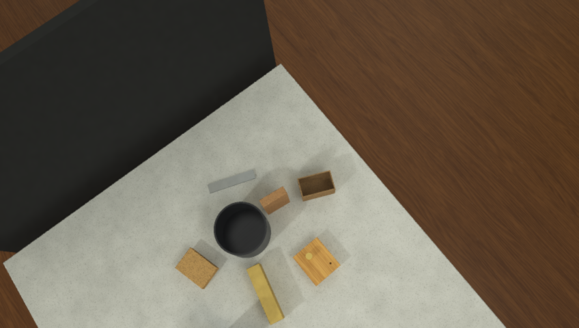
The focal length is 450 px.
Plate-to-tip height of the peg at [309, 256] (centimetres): 1.8
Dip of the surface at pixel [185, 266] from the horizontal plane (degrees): 0
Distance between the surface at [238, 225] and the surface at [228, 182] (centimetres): 11.1
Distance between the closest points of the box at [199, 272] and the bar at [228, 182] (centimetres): 13.7
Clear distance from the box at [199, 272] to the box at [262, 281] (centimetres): 7.1
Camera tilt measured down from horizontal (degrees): 74
